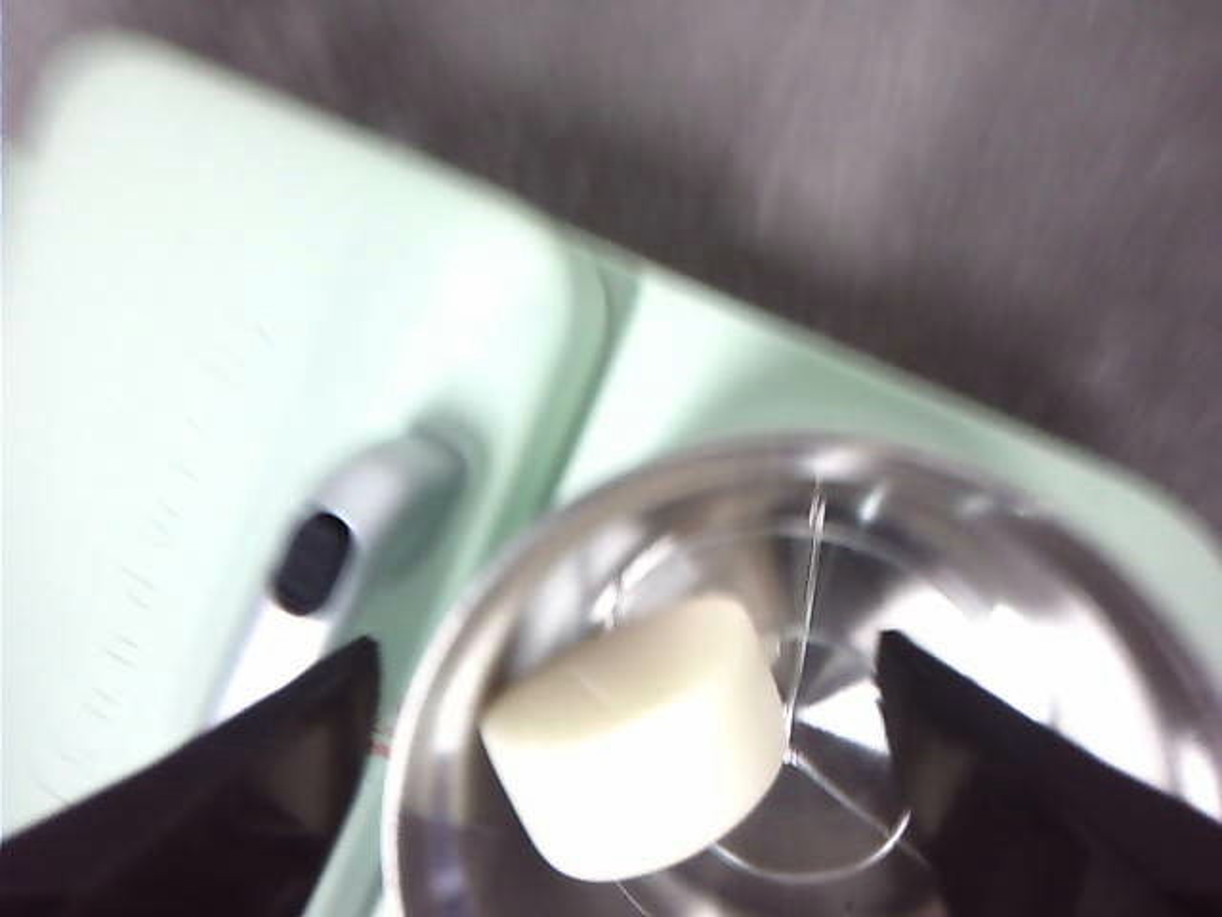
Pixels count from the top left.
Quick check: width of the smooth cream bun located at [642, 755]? 5.8cm
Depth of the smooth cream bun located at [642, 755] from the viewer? 15.8cm
